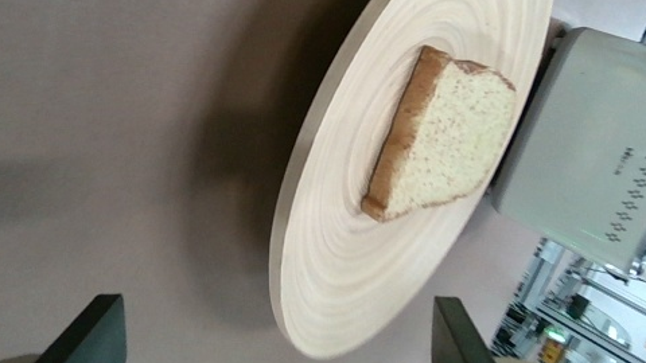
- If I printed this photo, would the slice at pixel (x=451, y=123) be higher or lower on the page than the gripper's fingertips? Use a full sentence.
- In the photo, the slice at pixel (x=451, y=123) appears higher than the gripper's fingertips.
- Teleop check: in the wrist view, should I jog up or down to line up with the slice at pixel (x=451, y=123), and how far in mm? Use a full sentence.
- From the hand camera's perspective, the slice at pixel (x=451, y=123) is offset from the gripper centerline by 51 mm up.
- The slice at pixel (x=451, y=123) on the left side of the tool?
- no
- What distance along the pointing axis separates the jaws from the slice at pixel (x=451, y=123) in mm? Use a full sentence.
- Counting only the direction the gripper points, the slice at pixel (x=451, y=123) is ahead of the jaw tips by 181 mm.
